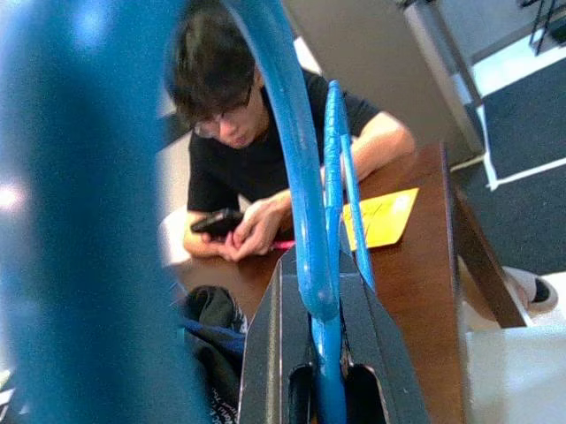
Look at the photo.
Prompt: Estimate the real-world distance between the surface at (401, 195) and the surface at (417, 188). I need it in centimetres. Round it.
Response: 2

Prompt: Estimate the real-world distance between the surface at (399, 391) and the surface at (281, 335). I need it in centimetres. Round it.
Response: 2

Prompt: Estimate the real-world distance between the surface at (385, 359) and the surface at (153, 260). I need it in centimetres. Round it.
Response: 5

Prompt: Which one's further back, the surface at (417, 188) or the surface at (399, 391)?
Response: surface at (417, 188)

Prompt: How far does the camera sit from the surface at (281, 335) in centimetres? Round it.
Response: 7

Prompt: What's the camera depth reading for the surface at (385, 359) in centimetres? Round it.
Response: 7

Prompt: camera to the surface at (401, 195) distance pls
I need it in centimetres. Round it.
Response: 50

Prompt: What is the depth value of the surface at (82, 368) in centimetres? Round it.
Response: 9

